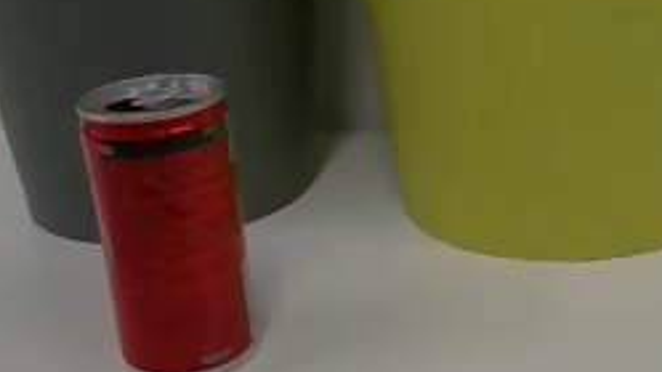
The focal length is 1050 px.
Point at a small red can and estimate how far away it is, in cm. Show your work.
Pixel: (163, 176)
Edges: (101, 238), (241, 218)
Size in the image = √((241 − 101)² + (238 − 218)²) = 141 px
True size ≈ 5.0 cm
Distance from the camera = focal length × true size / size in the image = 1050 × 5.0 / 141 = 37.2 cm
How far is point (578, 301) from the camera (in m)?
0.420
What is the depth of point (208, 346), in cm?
37.9
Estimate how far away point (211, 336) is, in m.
0.378
